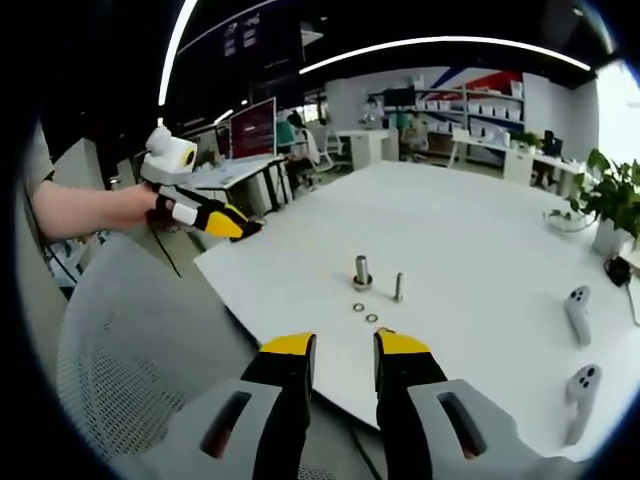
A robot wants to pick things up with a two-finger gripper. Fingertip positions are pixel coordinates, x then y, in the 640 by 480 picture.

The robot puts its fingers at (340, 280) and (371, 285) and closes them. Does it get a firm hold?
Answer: No

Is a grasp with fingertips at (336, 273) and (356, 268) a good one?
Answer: No

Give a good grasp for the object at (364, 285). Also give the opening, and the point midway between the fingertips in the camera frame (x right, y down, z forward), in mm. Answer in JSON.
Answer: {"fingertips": [[350, 269], [374, 274]], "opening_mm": 45, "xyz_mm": [47, 54, 367]}

